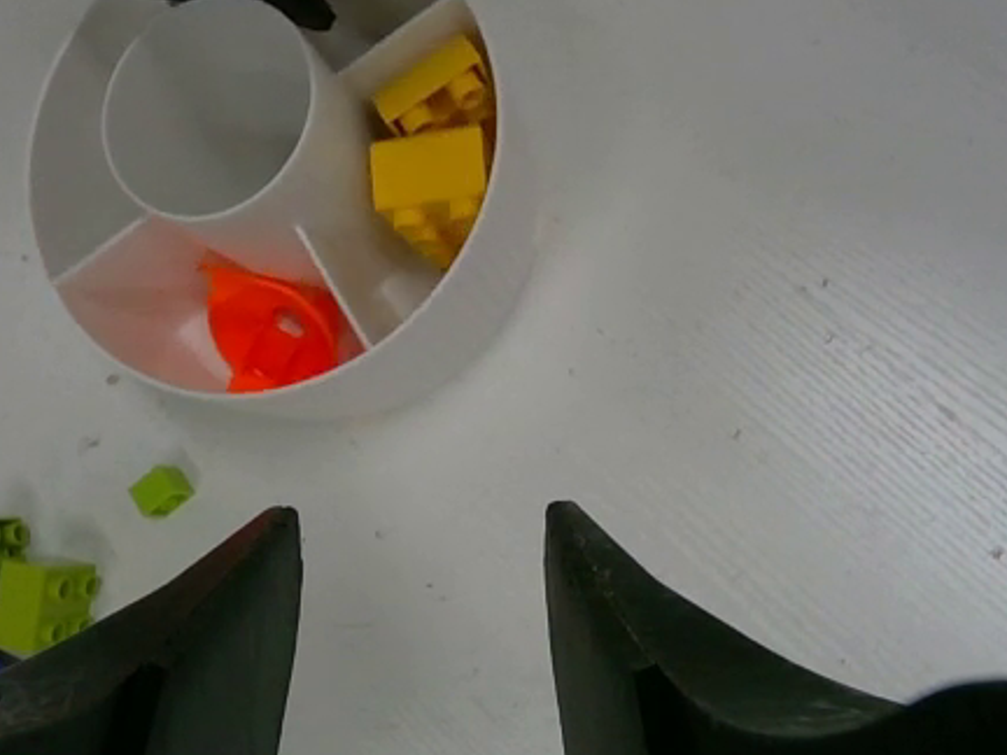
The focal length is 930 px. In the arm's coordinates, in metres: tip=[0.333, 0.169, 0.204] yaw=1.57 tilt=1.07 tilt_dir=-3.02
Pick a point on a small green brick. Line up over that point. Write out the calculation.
Small green brick: pixel (43, 607)
Going straight down, the gripper lands at: (554, 549)
Gap right in the picture ≈ -0.182 m
Gap up in the picture ≈ -0.018 m
Picture right, in the arm's axes = (cos(yaw), sin(yaw)) = (cos(1.57), sin(1.57)) = (0.001, 1.000)
Picture up, in the arm's axes = (-sin(yaw), cos(yaw)) = (-1.000, 0.001)
Move = gap right × picture right + gap up × picture up = -0.182 × (0.001, 1.000) + (-0.018) × (-1.000, 0.001) = (0.018, -0.182) m
New position = tip + move = (0.333, 0.169) + (0.018, -0.182) = (0.351, -0.013) m
Length of the move = √(0.018² + (-0.182)²) = 0.183 m
Lined up before moving (within 0.02 m)? 0.183 ≥ 0.02, so no
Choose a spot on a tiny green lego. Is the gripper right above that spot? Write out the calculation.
Tiny green lego: pixel (162, 490)
Going straight down, the gripper lands at: (554, 549)
Gap right in the picture ≈ -0.142 m
Gap up in the picture ≈ 0.024 m
Picture right, in the arm's axes = (cos(yaw), sin(yaw)) = (cos(1.57), sin(1.57)) = (0.001, 1.000)
Picture up, in the arm's axes = (-sin(yaw), cos(yaw)) = (-1.000, 0.001)
Move = gap right × picture right + gap up × picture up = -0.142 × (0.001, 1.000) + 0.024 × (-1.000, 0.001) = (-0.024, -0.142) m
New position = tip + move = (0.333, 0.169) + (-0.024, -0.142) = (0.309, 0.027) m
Length of the move = √((-0.024)² + (-0.142)²) = 0.144 m
Lined up (within 0.02 m)? 0.144 ≥ 0.02, so no
